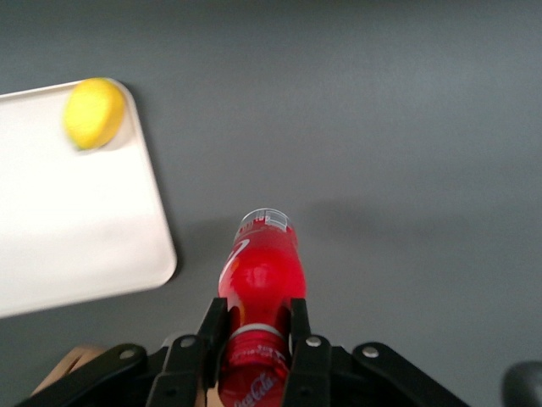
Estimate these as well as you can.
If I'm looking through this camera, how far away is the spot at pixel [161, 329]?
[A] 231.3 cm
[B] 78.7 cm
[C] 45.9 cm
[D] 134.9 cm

[C] 45.9 cm

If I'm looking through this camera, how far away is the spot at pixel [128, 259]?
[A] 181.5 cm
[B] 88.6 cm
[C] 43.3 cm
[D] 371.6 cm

[C] 43.3 cm

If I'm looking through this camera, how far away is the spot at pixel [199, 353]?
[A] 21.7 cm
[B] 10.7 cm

[B] 10.7 cm

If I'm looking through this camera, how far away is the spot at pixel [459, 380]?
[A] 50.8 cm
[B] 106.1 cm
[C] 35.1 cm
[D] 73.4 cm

[A] 50.8 cm

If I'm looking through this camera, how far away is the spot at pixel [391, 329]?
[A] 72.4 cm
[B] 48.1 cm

[B] 48.1 cm

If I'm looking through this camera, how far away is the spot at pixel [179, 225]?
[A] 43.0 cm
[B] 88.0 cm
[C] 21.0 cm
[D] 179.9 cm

[A] 43.0 cm

